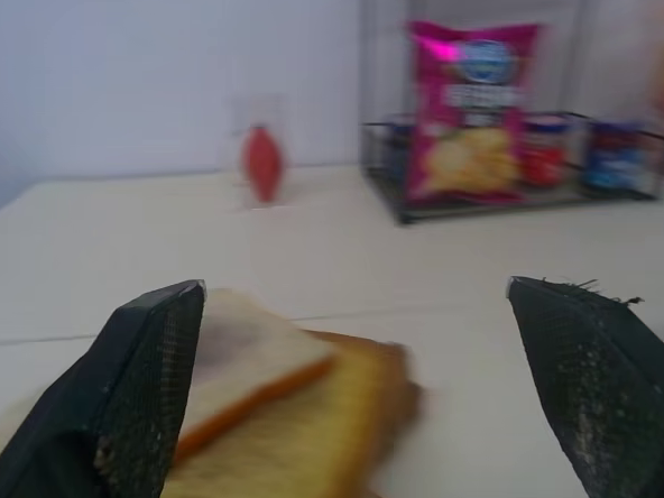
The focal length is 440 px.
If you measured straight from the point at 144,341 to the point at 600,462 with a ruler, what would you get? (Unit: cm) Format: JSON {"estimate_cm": 7}
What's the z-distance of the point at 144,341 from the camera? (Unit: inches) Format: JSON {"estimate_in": 3}
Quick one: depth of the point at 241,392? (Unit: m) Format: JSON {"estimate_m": 0.18}
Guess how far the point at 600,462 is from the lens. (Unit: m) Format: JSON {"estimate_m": 0.07}
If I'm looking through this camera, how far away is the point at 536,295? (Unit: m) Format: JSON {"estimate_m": 0.09}
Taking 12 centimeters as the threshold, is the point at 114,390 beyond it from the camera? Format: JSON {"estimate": false}
